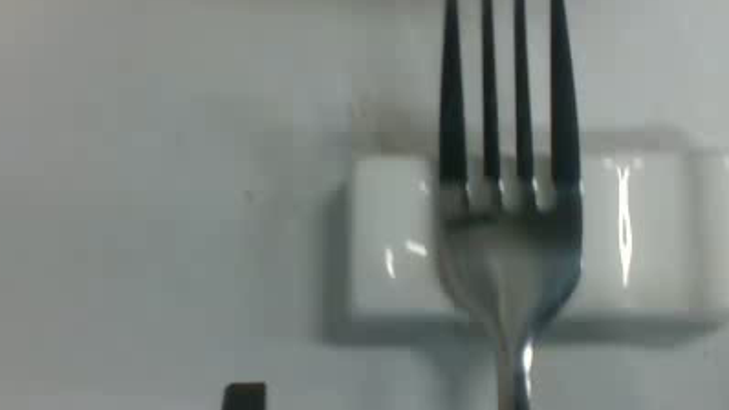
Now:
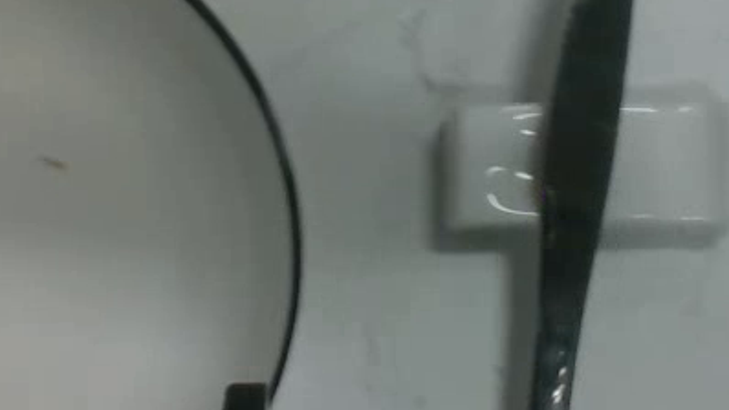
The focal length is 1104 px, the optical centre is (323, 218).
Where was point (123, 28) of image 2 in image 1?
out of view
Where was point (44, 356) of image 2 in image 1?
out of view
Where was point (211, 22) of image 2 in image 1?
out of view
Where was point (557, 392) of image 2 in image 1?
out of view
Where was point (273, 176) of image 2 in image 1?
out of view
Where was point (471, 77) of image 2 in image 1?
out of view
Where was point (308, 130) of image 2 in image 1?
out of view
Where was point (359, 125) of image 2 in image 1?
out of view
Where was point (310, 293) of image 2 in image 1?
out of view
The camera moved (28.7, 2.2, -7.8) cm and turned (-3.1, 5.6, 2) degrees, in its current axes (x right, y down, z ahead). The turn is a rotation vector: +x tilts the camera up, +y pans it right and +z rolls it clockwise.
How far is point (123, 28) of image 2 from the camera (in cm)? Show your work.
Match in image 1: out of view, so can't triangulate
Estimated depth ≈ 28.7 cm
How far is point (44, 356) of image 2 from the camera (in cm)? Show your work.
Match in image 1: out of view, so can't triangulate
Estimated depth ≈ 28.1 cm
